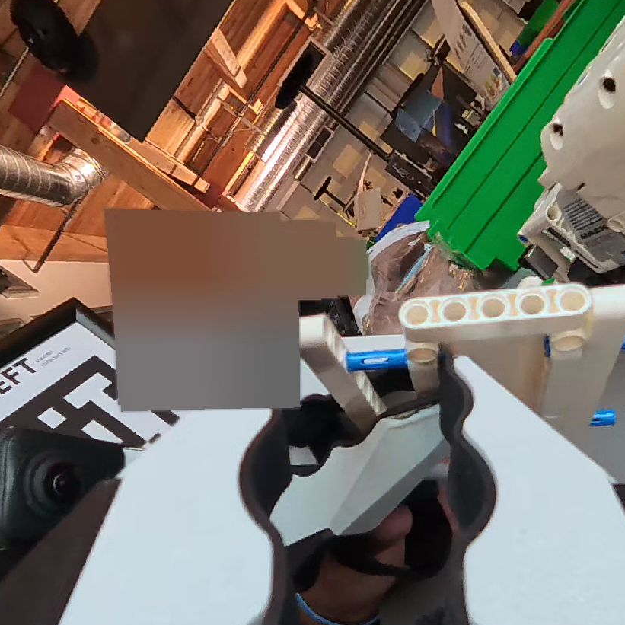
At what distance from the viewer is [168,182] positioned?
4176 mm

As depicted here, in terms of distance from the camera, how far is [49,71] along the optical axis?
4195 millimetres

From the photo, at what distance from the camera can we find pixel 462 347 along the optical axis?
0.137 meters

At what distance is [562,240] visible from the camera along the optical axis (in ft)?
0.862

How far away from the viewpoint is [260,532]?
0.081m

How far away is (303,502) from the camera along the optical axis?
0.621 ft

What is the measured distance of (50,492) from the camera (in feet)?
0.713
